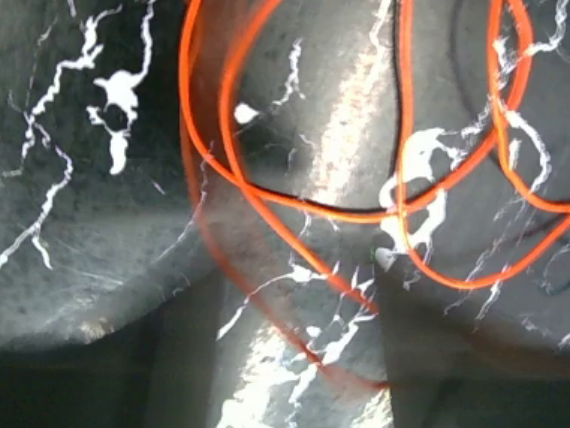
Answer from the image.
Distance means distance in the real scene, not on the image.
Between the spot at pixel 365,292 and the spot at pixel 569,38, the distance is 11.7 centimetres.
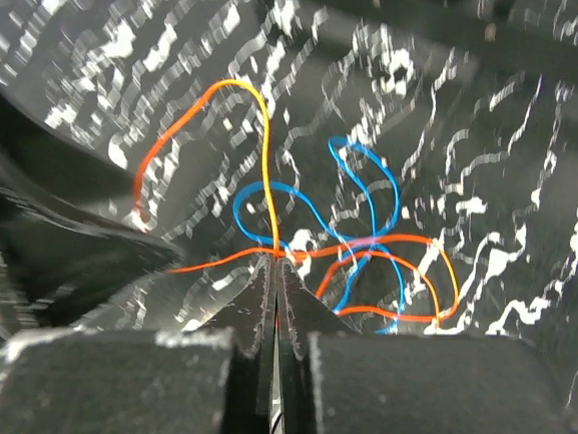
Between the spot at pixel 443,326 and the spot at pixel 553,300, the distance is 8.3 centimetres.
